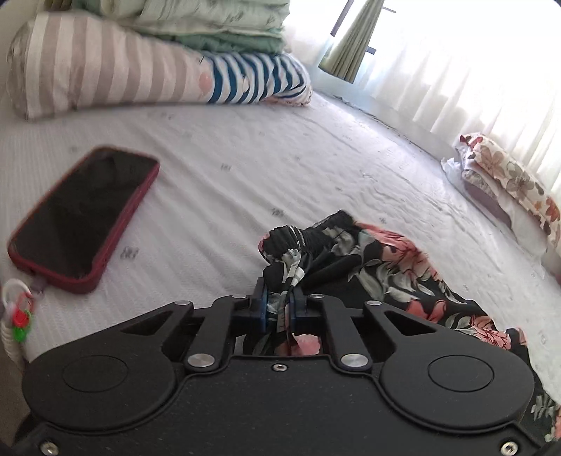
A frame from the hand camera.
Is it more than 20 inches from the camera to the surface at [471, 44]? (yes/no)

Yes.

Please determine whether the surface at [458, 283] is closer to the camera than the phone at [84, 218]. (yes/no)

No.

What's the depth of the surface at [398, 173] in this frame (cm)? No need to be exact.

65 centimetres or so.

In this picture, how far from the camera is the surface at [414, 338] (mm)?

Roughly 64 millimetres.

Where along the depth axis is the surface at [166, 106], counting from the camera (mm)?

Approximately 392 millimetres.

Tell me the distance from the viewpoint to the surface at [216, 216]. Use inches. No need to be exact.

Approximately 9 inches.

